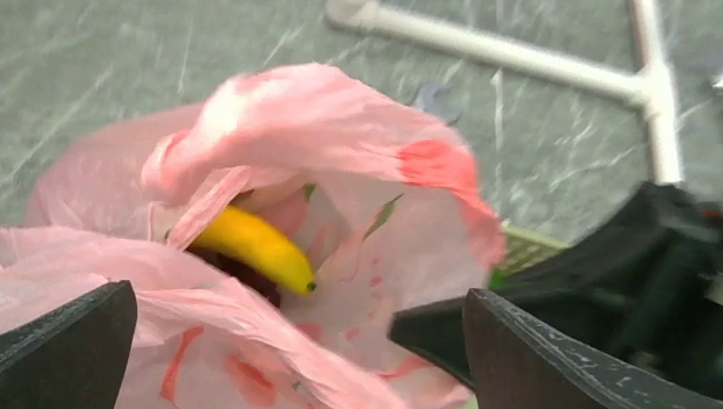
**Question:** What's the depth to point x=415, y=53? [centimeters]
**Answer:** 61.0cm

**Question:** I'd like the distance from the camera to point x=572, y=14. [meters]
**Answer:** 0.707m

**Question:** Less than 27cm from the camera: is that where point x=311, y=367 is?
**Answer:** Yes

